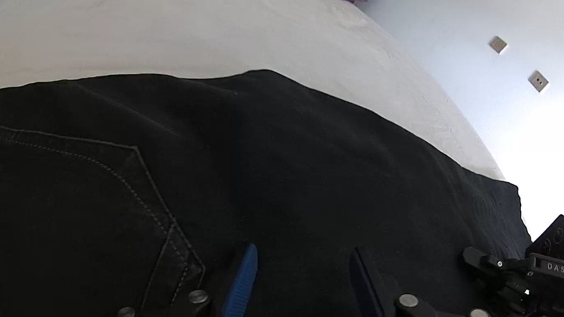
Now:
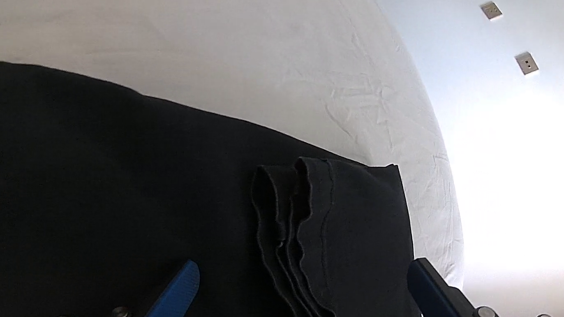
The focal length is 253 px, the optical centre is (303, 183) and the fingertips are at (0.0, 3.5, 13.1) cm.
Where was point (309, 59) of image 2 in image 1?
[412, 111]
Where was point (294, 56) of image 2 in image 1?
[404, 109]
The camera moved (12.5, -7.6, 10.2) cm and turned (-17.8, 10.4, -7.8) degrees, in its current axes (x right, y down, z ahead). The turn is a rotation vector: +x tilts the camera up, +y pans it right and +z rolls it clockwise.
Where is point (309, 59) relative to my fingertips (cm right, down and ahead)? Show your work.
Match in image 1: (412, 111)
Lens distortion: too large to triangulate
Depth: about 24.7 cm
Right of the camera: about 0.6 cm
Down from the camera: about -13.2 cm
From the fingertips = (right, down, depth) - fingertips = (0.6, -13.2, 24.7) - (0.0, 3.5, 13.1) = (0.6, -16.7, 11.6) cm
Between the fingers? no
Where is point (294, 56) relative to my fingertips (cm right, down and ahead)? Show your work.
Match in image 1: (404, 109)
Lens distortion: too large to triangulate
Depth: about 23.4 cm
Right of the camera: about -0.9 cm
Down from the camera: about -12.9 cm
From the fingertips = (right, down, depth) - fingertips = (-0.9, -12.9, 23.4) - (0.0, 3.5, 13.1) = (-0.9, -16.4, 10.3) cm
Between the fingers? no
